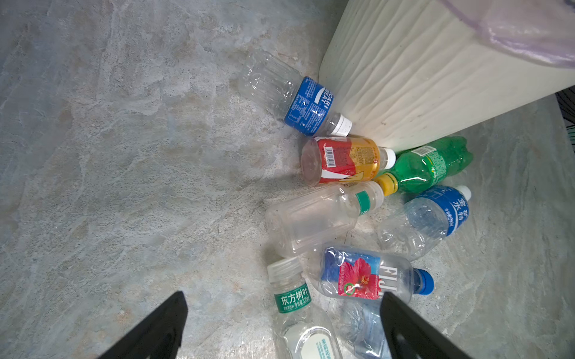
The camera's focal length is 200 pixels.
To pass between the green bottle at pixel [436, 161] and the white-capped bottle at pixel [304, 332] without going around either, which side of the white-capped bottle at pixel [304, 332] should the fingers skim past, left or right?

right

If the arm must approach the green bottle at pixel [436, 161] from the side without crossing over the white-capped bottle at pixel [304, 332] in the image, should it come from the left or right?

right

